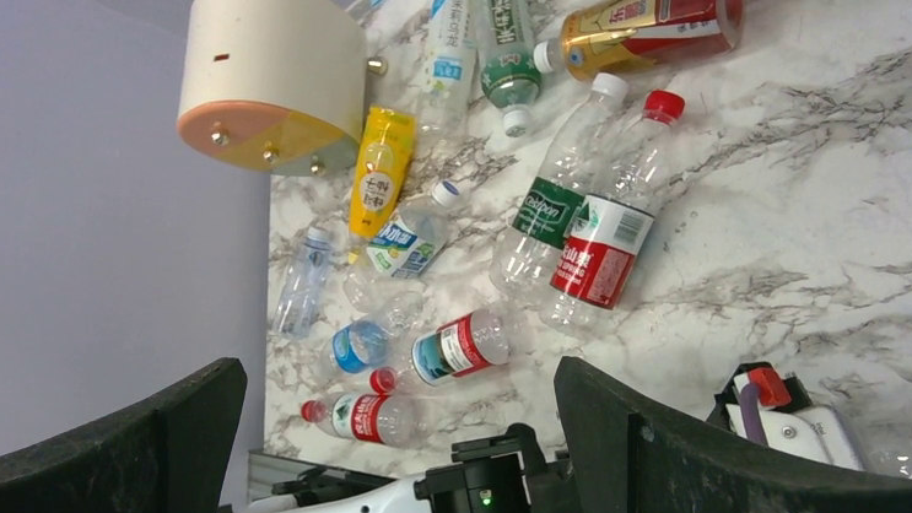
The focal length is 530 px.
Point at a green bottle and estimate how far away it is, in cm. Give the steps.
Position in the image: (510, 76)
Opposite edges: (482, 70), (534, 64)
Apparent span = sqrt((534 - 482)**2 + (70 - 64)**2) = 52 px
Actual span ~ 5.5 cm
Depth = focal length * actual span / apparent span = 530 * 5.5 / 52 = 56.1 cm
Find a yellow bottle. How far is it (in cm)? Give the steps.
Position in the image: (386, 147)
Opposite edges: (363, 237), (395, 112)
Apparent span = sqrt((395 - 363)**2 + (237 - 112)**2) = 129 px
Actual span ~ 16.7 cm
Depth = focal length * actual span / apparent span = 530 * 16.7 / 129 = 68.6 cm
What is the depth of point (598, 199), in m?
0.465
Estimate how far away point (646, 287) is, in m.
0.491
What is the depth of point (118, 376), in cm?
82.4
